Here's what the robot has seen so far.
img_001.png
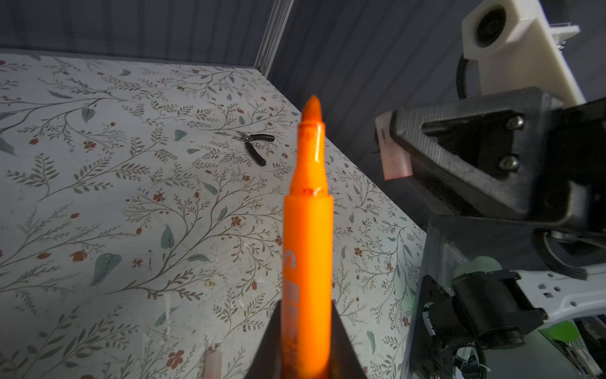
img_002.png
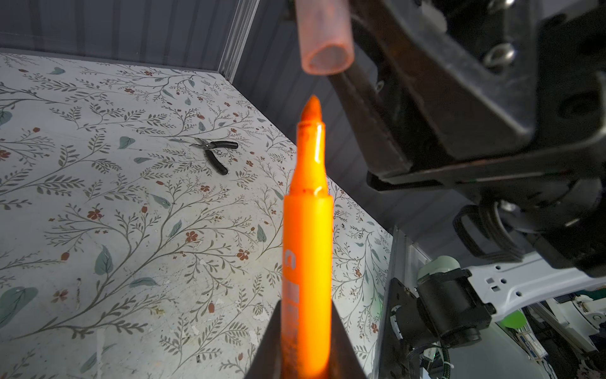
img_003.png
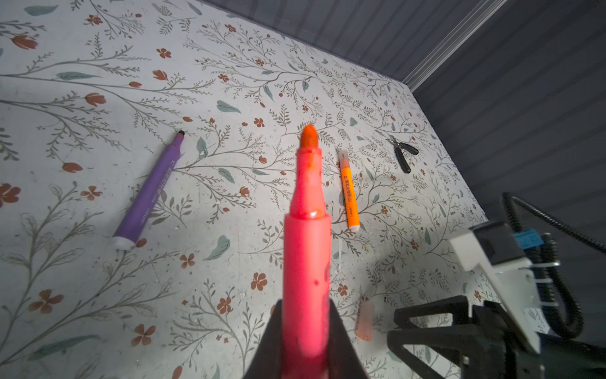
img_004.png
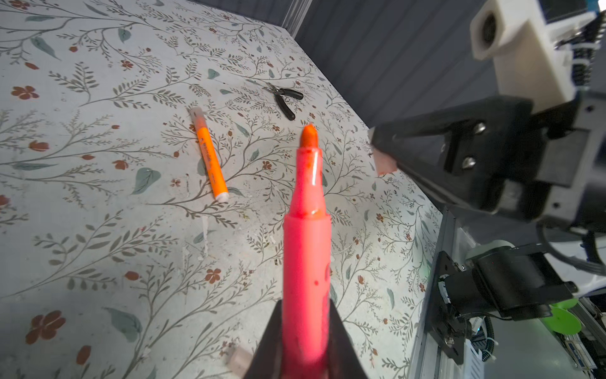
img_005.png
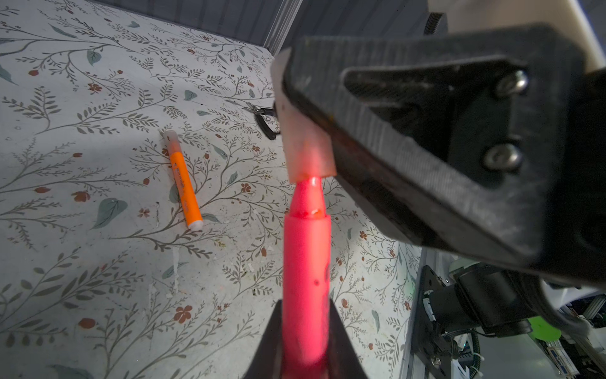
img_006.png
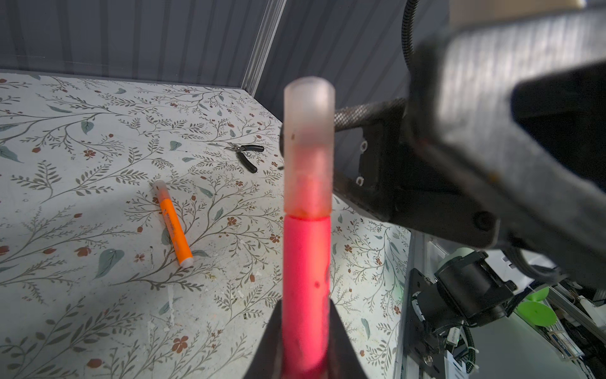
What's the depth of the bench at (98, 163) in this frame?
0.30 m
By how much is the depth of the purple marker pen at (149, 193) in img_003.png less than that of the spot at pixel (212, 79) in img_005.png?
0.23 m
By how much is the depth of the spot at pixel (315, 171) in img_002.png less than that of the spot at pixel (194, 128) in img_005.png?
0.26 m
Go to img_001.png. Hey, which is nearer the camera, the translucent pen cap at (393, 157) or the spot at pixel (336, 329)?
the spot at pixel (336, 329)
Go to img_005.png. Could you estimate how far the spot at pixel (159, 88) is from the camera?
0.32 m
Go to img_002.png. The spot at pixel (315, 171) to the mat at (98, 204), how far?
0.32 m
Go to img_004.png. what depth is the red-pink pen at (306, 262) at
0.06 m
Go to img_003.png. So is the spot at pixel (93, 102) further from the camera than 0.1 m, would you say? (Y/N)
Y
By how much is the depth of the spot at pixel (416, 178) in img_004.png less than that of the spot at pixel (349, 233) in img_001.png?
0.27 m
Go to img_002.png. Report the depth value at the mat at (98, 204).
0.26 m
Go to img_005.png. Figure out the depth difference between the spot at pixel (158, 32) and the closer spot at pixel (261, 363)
0.35 m
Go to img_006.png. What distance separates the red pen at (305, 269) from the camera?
0.06 m
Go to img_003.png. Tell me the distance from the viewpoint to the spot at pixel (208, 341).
0.17 m
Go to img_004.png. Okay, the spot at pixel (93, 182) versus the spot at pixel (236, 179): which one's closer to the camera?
the spot at pixel (93, 182)
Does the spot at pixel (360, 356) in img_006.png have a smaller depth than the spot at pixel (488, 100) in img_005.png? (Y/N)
N
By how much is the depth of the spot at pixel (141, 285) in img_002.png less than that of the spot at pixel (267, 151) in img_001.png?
0.24 m
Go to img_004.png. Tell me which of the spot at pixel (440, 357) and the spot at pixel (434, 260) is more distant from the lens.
the spot at pixel (434, 260)
